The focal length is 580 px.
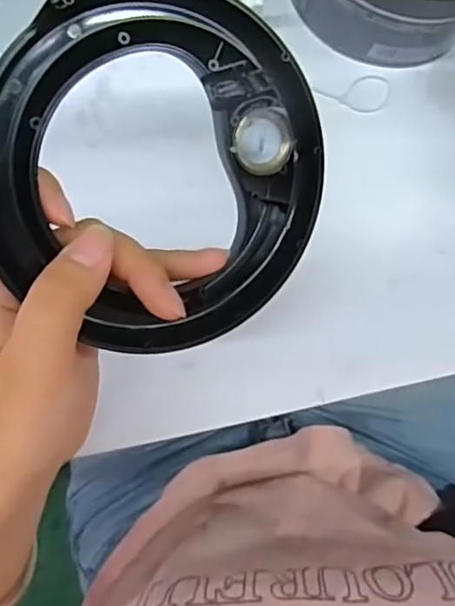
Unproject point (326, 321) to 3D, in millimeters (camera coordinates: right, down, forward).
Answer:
(58, 10, 340)

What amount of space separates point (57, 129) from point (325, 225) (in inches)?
6.38

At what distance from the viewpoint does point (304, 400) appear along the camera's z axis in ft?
1.122

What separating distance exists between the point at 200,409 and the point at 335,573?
11.0 cm

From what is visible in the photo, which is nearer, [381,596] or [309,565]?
[381,596]

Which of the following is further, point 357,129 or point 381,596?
point 357,129

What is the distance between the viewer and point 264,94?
0.709ft

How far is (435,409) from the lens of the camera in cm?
48.7

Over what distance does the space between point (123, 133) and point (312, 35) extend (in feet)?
0.410

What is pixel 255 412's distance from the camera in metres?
0.340

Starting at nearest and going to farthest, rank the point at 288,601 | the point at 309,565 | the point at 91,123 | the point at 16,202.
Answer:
1. the point at 16,202
2. the point at 288,601
3. the point at 309,565
4. the point at 91,123

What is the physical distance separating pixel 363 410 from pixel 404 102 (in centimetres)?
26.8

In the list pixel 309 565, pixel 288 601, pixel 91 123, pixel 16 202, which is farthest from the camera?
pixel 91 123

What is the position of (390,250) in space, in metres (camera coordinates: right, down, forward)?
(0.095, -0.032, 0.333)

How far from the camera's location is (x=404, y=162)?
33.3cm

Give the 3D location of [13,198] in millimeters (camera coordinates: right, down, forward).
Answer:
(-70, -35, 188)

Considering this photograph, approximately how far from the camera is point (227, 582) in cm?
26.3

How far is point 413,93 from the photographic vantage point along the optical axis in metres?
0.331

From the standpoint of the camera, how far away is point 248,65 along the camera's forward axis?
212 millimetres

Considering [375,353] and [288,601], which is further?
[375,353]

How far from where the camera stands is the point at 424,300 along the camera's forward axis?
334mm

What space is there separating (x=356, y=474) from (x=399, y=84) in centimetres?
26.5

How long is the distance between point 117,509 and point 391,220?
322 millimetres
